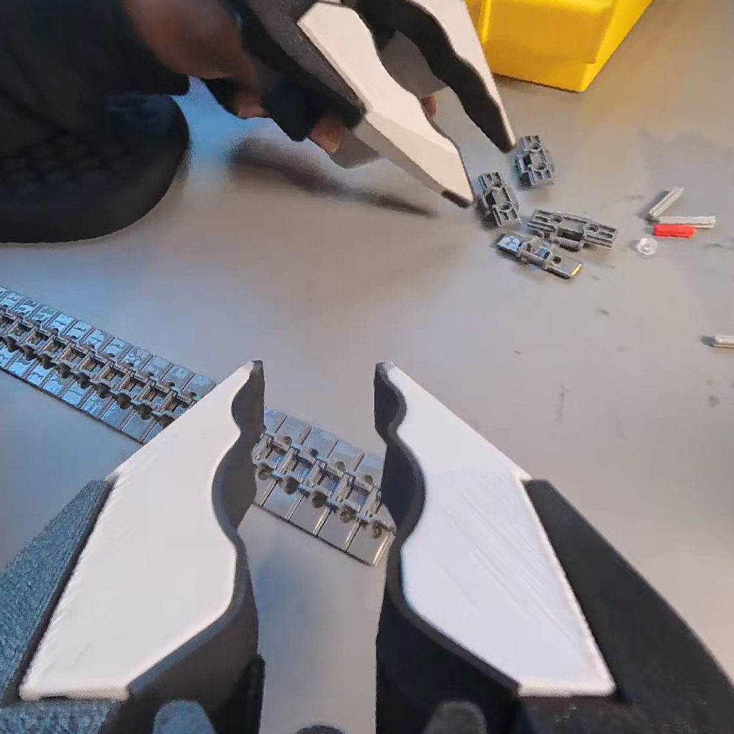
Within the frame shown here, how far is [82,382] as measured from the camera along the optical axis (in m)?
0.233

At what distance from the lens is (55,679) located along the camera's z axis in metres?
0.056

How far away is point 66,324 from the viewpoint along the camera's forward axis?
0.254m

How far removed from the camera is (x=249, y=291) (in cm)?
26.2

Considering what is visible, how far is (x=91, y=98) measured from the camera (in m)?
0.300

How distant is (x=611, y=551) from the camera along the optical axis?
0.266ft

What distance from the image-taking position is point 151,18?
26.1 centimetres
